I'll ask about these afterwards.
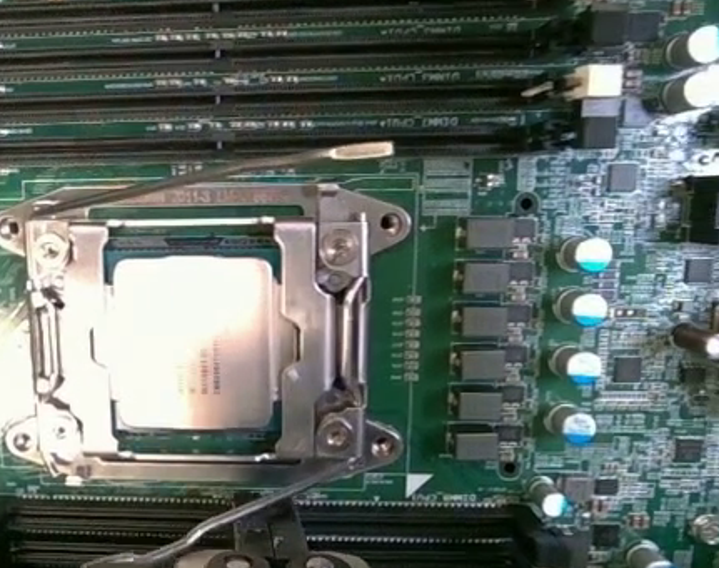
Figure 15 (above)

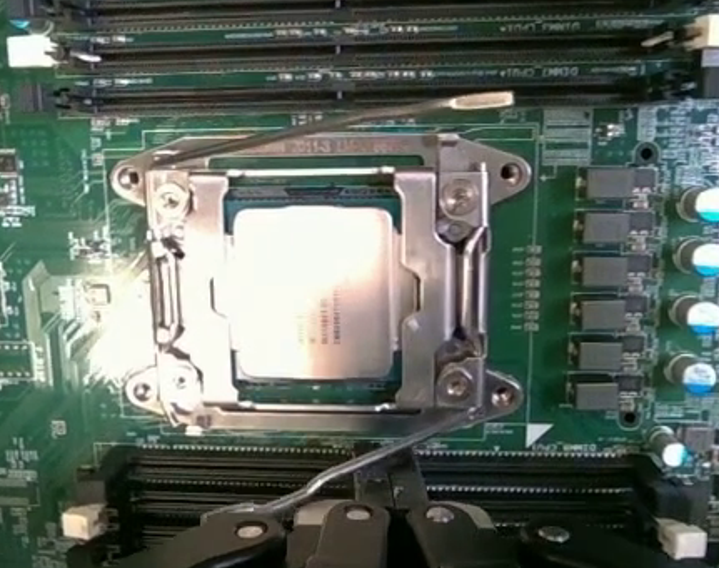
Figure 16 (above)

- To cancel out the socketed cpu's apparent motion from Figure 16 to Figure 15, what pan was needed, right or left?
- left
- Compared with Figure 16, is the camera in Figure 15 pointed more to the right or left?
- right
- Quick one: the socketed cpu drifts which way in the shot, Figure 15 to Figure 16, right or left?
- right
